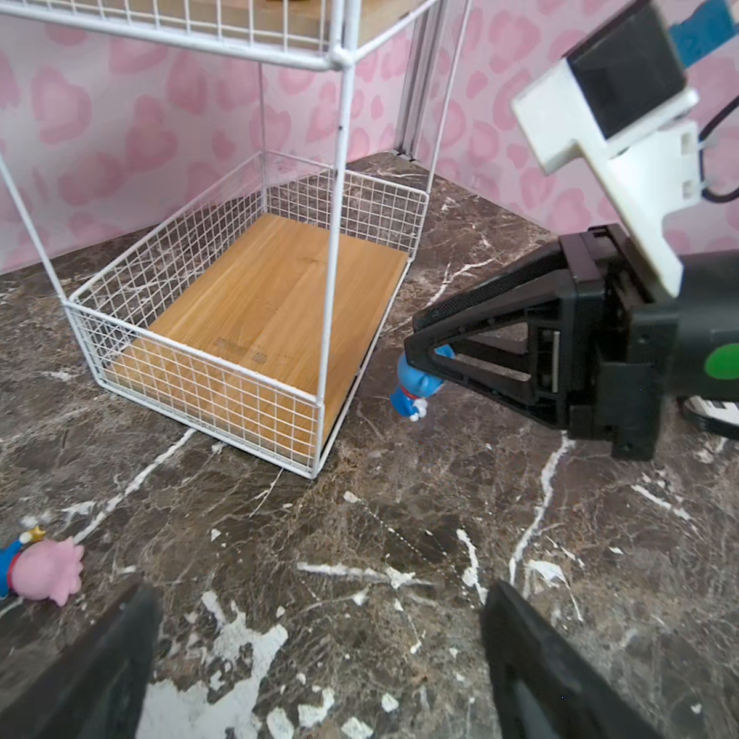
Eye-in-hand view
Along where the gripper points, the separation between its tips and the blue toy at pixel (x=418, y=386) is 5.5 inches.
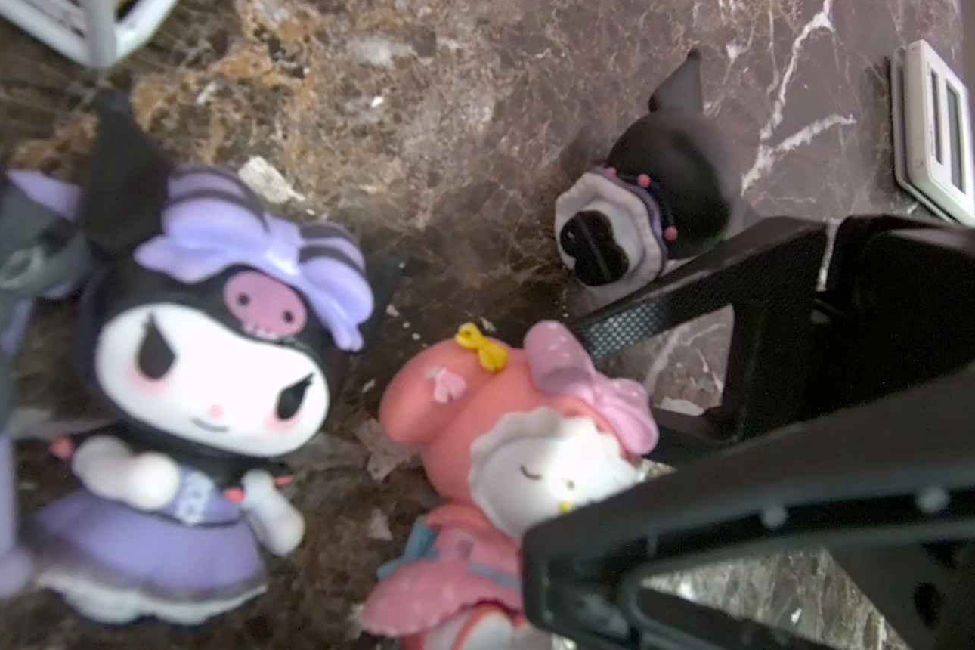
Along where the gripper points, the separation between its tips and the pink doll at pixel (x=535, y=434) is 0.3 inches.
